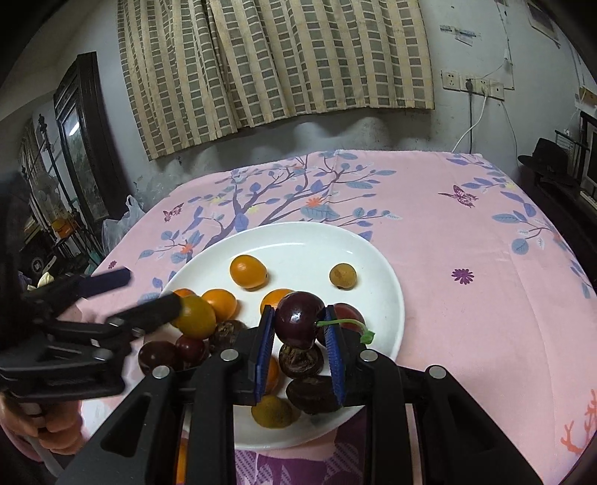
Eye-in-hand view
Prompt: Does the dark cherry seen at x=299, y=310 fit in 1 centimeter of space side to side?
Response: no

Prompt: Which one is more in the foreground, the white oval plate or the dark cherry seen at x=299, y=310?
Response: the dark cherry

